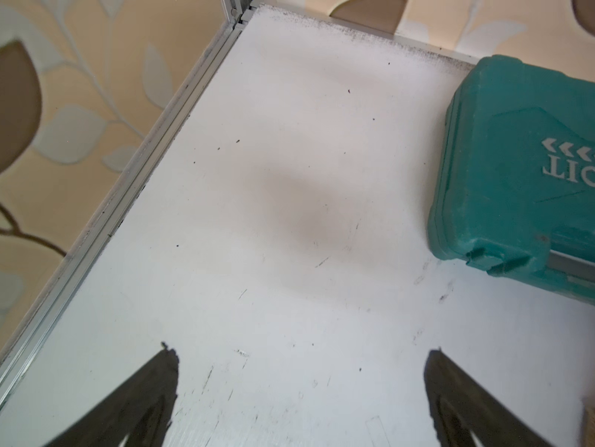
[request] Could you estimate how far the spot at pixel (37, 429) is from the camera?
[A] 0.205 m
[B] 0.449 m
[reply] A
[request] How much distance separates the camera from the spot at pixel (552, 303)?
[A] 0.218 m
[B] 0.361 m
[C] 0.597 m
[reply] A
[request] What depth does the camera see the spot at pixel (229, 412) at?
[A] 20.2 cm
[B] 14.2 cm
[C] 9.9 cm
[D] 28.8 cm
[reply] A
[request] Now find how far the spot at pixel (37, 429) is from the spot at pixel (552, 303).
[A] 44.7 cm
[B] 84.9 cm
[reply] A
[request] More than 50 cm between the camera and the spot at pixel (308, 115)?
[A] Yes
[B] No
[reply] B
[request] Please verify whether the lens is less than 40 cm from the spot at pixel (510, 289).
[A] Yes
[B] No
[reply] A
